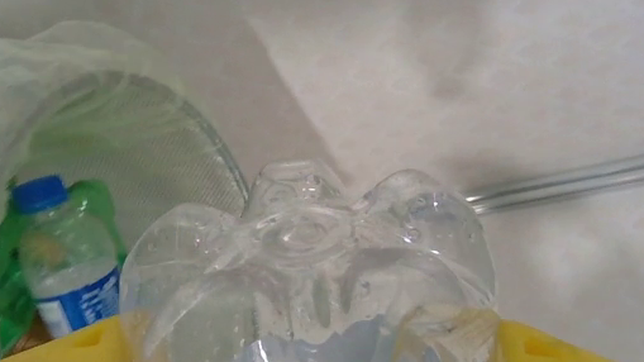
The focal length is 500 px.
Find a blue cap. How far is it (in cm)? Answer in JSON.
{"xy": [34, 196], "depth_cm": 31.4}
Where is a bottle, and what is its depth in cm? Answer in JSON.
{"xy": [68, 263], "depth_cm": 32.1}
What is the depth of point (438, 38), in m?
0.524
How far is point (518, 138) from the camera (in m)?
0.686
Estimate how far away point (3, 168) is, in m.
0.211
